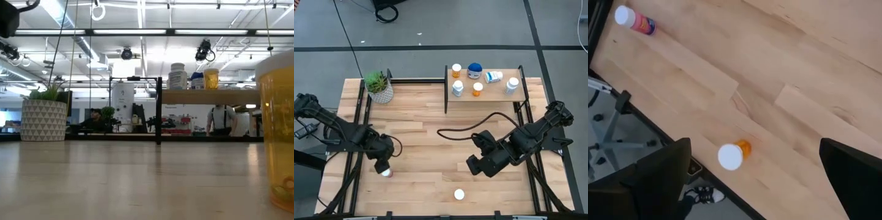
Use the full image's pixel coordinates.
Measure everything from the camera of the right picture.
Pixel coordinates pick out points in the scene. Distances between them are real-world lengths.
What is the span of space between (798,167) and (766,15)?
11.42 inches

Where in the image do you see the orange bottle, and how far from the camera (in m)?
(733, 154), 0.337 m

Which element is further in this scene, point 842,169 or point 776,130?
point 776,130

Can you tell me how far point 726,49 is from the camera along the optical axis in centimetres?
40.5

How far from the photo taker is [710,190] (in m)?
1.280

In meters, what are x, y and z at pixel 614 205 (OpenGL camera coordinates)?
(-0.031, -0.024, -0.051)

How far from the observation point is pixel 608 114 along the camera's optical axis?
5.679 feet

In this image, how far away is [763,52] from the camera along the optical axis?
0.377 meters

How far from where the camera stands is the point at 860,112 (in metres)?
0.321

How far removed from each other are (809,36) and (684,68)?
26.7 centimetres

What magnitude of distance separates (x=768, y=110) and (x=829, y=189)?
0.175m

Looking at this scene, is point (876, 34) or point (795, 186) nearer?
point (876, 34)

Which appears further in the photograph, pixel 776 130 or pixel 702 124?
pixel 702 124

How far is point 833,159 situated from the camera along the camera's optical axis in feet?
0.301

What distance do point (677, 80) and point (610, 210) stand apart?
16.82 inches

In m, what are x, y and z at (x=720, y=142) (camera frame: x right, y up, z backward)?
(-0.030, -0.069, -0.420)

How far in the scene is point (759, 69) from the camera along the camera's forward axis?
38.1cm

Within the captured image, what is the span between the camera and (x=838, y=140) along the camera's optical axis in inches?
13.19
